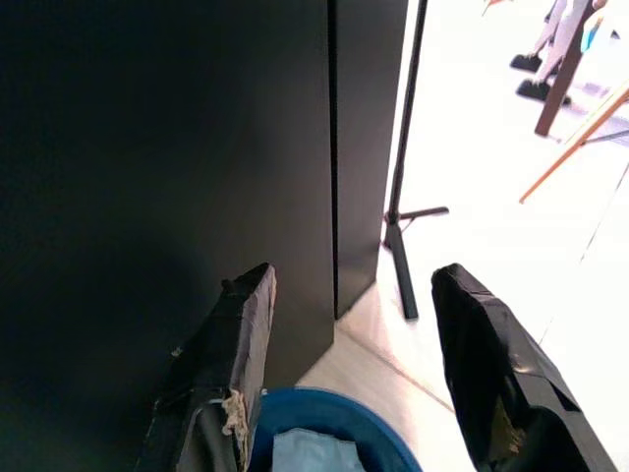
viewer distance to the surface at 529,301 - 0.840 meters
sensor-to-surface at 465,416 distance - 0.082 meters
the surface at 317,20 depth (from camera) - 0.360 meters
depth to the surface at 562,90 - 1.132 meters
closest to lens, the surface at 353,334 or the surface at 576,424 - the surface at 576,424
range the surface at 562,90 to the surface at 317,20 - 1.067 meters
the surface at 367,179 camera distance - 0.610 meters
